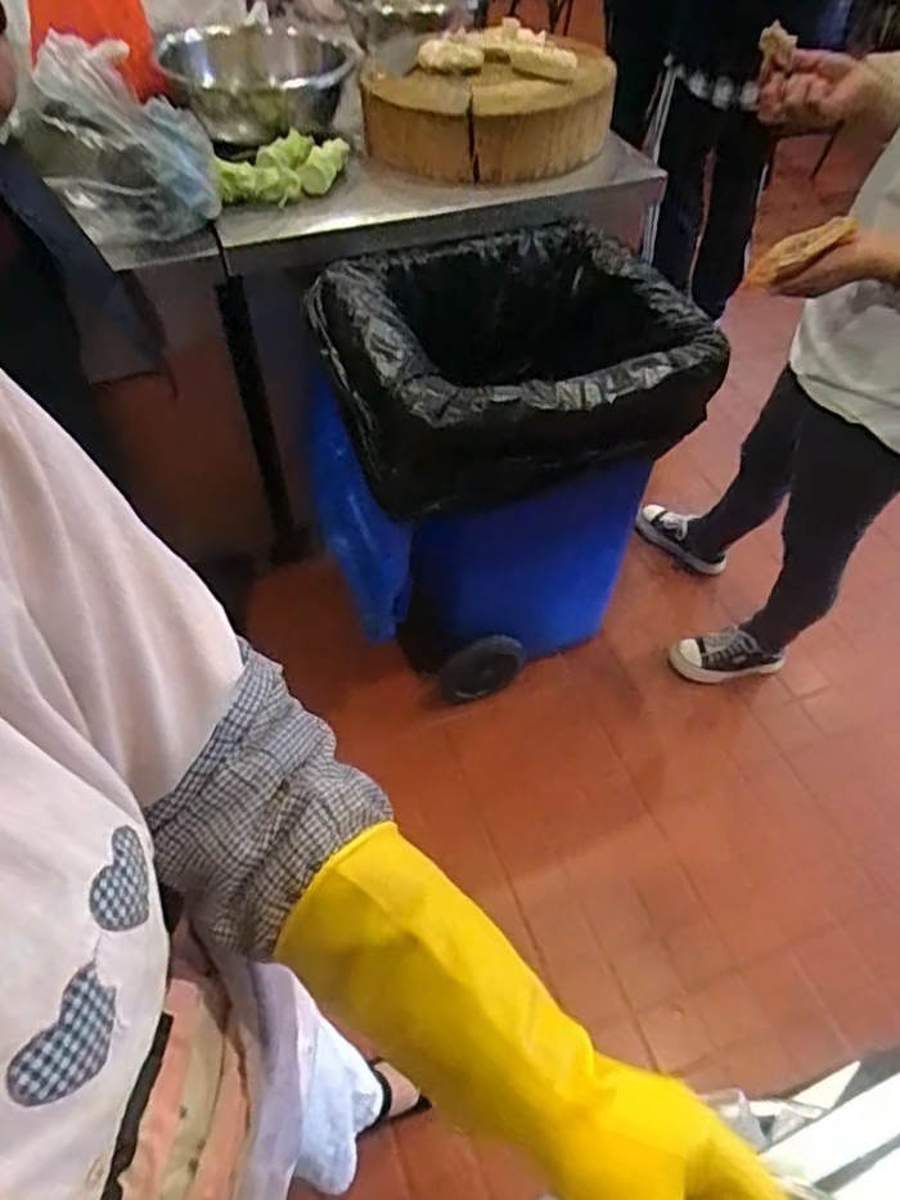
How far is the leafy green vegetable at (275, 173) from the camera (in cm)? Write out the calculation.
Edges: (217, 188), (350, 152)
True size ≈ 23.1 cm
Apparent size = √((350 - 217)² + (188 - 152)²) = 138 px
Focal length ≈ 770 px
Depth = focal length · true size / apparent size = 770 · 23.1 / 138 = 128.9 cm
